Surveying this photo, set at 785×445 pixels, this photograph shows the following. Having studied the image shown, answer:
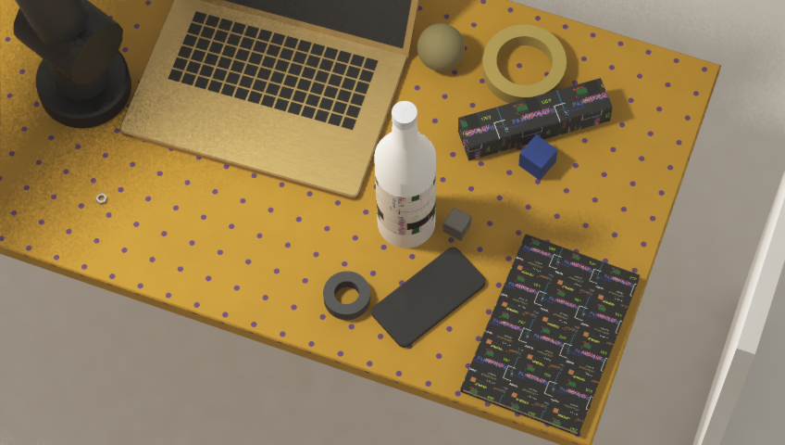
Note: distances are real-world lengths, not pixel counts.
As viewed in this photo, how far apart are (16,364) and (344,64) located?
94.5 centimetres

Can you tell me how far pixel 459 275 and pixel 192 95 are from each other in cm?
44.5

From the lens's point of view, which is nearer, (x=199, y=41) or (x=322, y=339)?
(x=322, y=339)

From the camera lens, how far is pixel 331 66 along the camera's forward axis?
9.140ft

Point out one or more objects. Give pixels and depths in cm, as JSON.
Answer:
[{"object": "book", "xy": [550, 335], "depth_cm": 261.4}, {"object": "phone", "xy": [428, 297], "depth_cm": 264.3}]

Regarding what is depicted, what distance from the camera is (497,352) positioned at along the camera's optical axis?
260.4 centimetres

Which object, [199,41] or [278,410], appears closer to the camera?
[199,41]

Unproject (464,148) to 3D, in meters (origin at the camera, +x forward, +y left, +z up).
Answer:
(2.744, -0.096, 0.098)

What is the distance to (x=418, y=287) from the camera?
2649mm

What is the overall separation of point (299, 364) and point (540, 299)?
2.776 feet

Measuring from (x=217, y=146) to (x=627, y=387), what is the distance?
3.150 feet

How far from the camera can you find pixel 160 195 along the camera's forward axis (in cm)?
272.1

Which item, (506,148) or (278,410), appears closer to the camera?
(506,148)

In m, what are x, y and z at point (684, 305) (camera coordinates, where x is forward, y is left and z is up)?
(3.432, -0.487, -0.138)

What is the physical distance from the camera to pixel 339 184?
8.891 ft

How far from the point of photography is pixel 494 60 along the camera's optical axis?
9.099ft

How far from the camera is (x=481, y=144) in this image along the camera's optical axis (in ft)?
8.87

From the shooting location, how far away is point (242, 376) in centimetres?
338.9
